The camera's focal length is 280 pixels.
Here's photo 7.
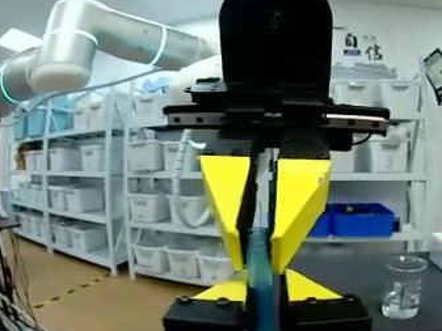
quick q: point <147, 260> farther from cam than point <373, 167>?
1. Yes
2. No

1

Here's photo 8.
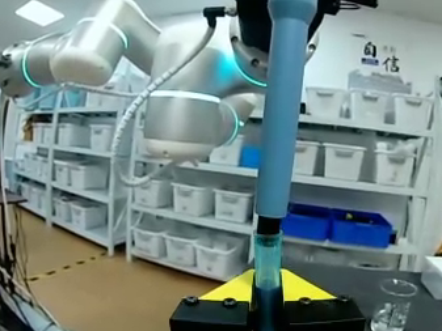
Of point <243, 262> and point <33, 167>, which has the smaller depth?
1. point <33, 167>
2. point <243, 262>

2

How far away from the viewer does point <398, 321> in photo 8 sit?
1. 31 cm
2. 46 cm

1

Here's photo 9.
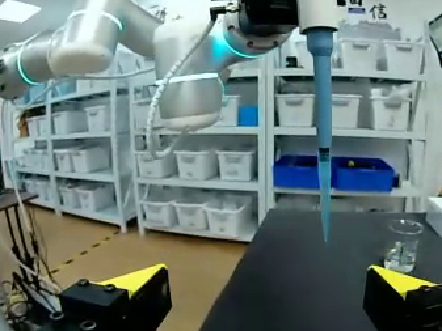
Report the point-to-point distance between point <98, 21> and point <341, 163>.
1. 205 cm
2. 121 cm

1

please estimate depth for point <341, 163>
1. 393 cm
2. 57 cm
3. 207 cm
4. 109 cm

3

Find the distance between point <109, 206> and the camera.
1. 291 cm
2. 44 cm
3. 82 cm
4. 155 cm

1

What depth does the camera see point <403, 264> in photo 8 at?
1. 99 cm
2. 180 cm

2

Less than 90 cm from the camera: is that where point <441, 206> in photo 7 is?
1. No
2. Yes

1

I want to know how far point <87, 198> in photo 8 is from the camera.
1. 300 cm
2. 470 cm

1

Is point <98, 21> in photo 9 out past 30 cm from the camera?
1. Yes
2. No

1

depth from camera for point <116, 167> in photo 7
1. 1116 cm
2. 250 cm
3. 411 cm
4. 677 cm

2

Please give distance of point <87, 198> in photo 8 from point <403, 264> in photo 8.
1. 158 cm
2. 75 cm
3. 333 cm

3

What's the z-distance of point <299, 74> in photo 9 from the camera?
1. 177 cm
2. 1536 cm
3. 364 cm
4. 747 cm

1

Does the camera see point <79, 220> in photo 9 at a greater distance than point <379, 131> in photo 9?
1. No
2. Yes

2

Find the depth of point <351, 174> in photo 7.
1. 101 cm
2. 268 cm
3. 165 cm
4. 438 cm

3

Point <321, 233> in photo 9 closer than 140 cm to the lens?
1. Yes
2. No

1

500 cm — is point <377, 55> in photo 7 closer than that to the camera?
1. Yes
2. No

1

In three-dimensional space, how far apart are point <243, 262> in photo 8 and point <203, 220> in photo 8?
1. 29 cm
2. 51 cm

2

